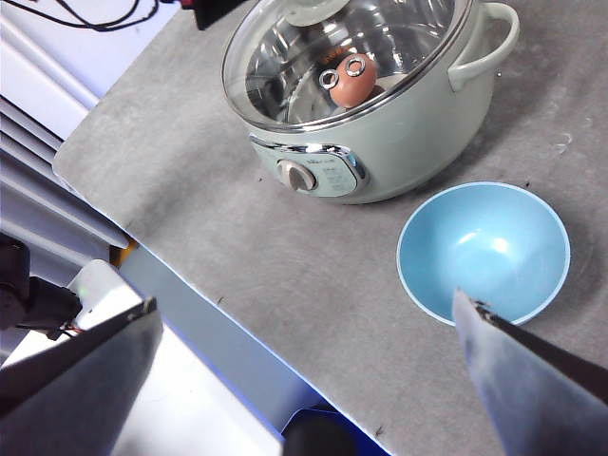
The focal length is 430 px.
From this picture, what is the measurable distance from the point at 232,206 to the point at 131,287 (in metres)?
0.17

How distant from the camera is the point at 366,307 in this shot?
0.40 meters

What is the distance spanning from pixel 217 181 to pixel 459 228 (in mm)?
325

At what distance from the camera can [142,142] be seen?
0.69 m

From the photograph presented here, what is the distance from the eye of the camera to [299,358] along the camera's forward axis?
39.8 centimetres

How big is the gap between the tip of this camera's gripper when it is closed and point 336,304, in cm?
28.1

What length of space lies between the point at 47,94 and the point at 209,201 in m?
1.05

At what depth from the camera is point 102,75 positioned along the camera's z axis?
4.405ft

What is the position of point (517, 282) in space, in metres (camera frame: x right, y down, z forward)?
(0.162, 0.044, 0.339)

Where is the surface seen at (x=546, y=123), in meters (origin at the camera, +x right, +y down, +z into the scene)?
(0.221, -0.098, 0.404)

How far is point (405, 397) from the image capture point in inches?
13.55

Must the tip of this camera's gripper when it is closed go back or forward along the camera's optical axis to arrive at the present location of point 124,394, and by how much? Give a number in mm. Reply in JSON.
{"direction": "back", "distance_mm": 26}

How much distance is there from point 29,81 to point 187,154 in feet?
3.10

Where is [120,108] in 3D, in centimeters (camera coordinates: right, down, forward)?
(-34.1, -21.1, 76.8)

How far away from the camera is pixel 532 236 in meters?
0.34

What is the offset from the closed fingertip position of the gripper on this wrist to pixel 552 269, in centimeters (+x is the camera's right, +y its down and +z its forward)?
(17.1, 0.4, 17.2)

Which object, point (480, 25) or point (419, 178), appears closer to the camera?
point (480, 25)

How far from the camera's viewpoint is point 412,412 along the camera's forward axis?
33.7 cm

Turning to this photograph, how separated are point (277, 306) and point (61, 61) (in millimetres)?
1219

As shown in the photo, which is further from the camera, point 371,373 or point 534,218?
point 371,373

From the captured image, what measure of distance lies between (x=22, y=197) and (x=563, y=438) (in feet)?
5.37

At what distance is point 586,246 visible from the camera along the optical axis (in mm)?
341

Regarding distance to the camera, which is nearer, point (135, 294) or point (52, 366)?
point (52, 366)

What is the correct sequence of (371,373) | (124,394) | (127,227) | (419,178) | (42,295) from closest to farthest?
(124,394) < (371,373) < (419,178) < (42,295) < (127,227)

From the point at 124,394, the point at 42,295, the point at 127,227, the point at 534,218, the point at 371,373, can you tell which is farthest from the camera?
the point at 127,227

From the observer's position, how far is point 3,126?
1.25m

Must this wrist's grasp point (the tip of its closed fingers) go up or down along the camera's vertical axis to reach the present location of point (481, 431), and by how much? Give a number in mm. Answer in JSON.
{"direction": "down", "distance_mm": 123}
